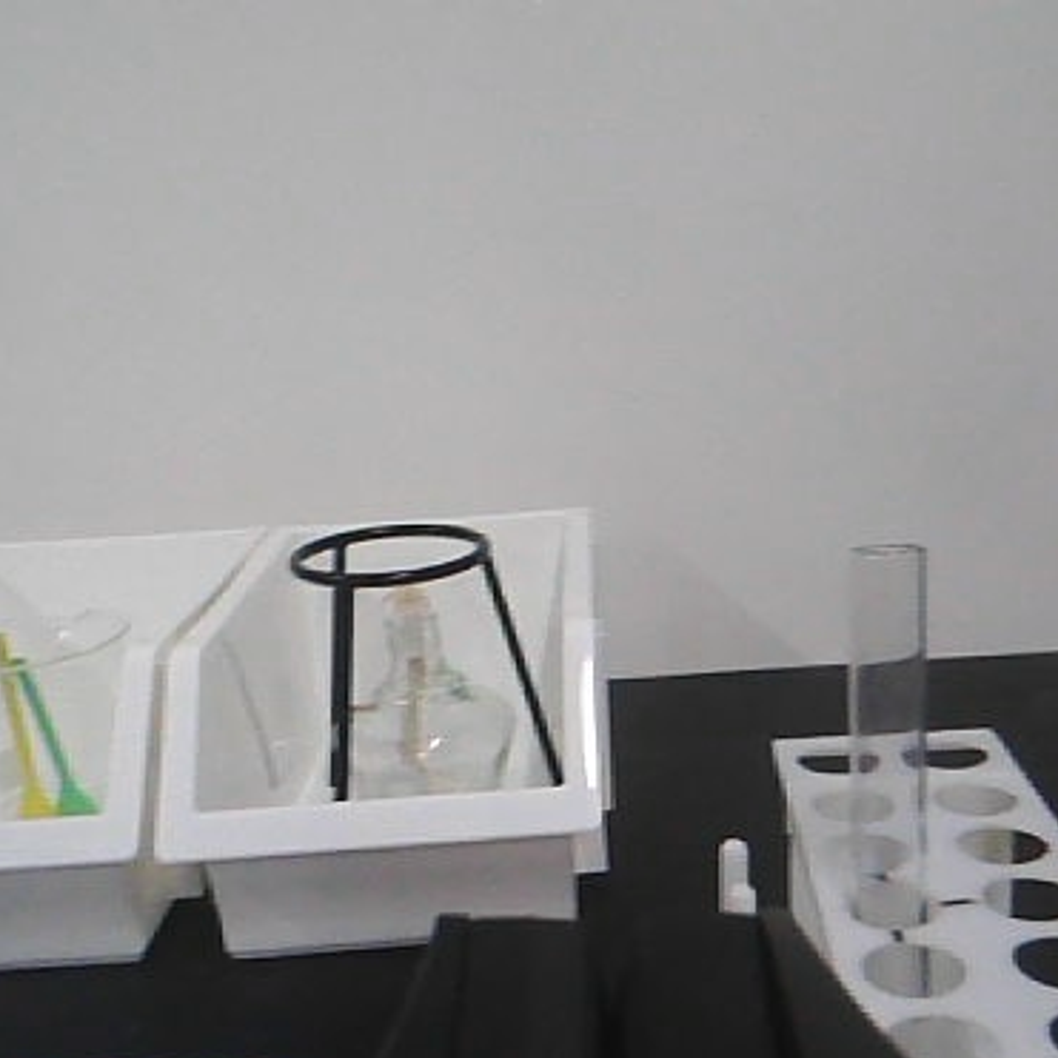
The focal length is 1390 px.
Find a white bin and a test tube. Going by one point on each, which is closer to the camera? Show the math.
White bin: at (309, 871), depth ≈ 50.3 cm
Test tube: at (885, 682), depth ≈ 35.3 cm
Comparison: 35.3 < 50.3
Closer: test tube
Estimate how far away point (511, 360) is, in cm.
72.7
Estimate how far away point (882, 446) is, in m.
0.739
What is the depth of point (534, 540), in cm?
68.2
